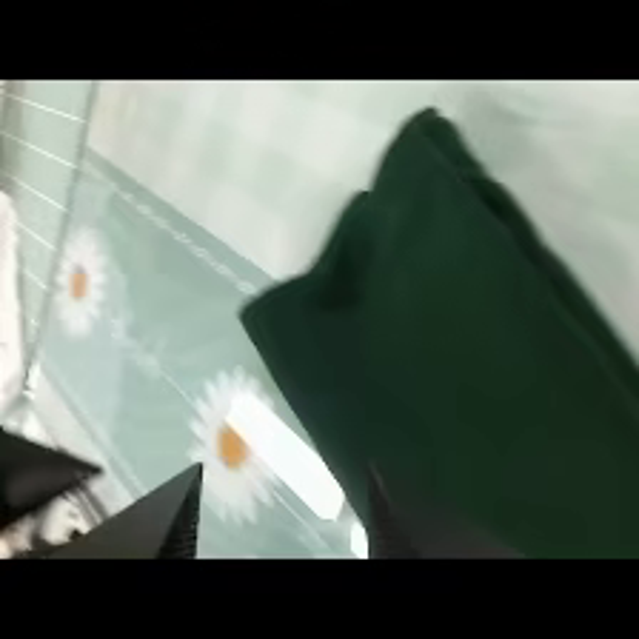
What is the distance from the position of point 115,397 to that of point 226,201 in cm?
25.3

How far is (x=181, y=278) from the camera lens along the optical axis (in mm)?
555

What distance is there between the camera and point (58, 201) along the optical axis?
2.416 feet

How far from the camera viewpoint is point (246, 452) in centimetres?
49.5

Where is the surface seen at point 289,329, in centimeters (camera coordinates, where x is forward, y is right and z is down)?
(42.2, 0.8, -1.7)

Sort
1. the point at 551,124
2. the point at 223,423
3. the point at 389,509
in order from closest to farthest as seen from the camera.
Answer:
the point at 389,509, the point at 551,124, the point at 223,423

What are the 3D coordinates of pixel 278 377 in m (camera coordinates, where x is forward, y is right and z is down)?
(0.433, 0.000, 0.015)

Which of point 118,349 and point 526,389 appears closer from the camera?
point 526,389

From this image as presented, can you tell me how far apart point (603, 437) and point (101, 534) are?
9.51 inches

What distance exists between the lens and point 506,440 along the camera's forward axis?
327mm

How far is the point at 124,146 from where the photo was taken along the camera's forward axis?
0.617 meters

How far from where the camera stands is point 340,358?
0.398 meters

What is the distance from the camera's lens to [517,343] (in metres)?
0.319

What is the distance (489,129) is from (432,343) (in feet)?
0.368

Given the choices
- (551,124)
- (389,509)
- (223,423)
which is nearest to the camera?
(389,509)

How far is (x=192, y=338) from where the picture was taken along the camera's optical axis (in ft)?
1.788

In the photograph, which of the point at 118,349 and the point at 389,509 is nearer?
the point at 389,509

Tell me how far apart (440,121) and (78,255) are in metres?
0.467

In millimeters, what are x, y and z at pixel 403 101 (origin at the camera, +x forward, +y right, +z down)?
(369, 71, -143)

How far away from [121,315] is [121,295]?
19 millimetres

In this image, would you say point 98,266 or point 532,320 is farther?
point 98,266

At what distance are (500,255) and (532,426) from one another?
0.085 metres

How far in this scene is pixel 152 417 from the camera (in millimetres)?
599
